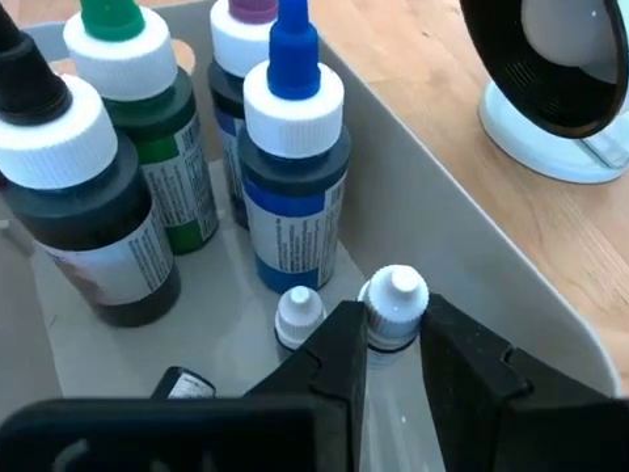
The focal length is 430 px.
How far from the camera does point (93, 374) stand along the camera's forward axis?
164 millimetres

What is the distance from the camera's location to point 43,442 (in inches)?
1.48

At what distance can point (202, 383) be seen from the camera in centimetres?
15.2

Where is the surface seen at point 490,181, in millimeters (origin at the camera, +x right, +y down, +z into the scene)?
(100, -31, 233)

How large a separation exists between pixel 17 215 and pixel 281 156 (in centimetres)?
7.1

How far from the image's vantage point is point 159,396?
0.463ft

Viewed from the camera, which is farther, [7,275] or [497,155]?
[497,155]

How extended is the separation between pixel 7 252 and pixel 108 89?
8.7cm

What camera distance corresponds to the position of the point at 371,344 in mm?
103

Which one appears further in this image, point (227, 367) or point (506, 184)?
point (506, 184)

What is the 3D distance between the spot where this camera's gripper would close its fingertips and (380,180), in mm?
62

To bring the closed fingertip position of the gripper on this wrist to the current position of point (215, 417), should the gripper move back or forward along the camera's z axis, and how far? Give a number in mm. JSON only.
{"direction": "back", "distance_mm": 72}

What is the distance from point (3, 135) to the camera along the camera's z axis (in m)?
0.103

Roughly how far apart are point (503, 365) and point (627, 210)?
0.221 meters

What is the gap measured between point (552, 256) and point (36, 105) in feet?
0.705

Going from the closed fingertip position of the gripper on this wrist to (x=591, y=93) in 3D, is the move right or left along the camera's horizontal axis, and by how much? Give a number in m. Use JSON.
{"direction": "right", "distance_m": 0.108}

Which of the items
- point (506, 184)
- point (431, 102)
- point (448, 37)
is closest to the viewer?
point (506, 184)

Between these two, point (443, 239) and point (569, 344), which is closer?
point (569, 344)

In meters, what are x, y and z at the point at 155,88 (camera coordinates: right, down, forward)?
(-0.047, -0.044, 0.131)

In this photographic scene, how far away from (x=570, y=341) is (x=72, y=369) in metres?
0.169

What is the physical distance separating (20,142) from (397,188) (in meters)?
0.106

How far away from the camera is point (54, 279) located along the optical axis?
0.611 ft

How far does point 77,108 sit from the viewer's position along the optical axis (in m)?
0.107

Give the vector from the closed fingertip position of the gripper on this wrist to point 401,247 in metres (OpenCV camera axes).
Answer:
(0.013, -0.015, 0.049)

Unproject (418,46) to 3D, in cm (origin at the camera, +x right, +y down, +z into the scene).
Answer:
(7.7, -13.9, 30.5)

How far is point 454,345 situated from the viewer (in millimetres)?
75

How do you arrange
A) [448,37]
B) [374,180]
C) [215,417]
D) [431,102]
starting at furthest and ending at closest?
[448,37]
[431,102]
[374,180]
[215,417]
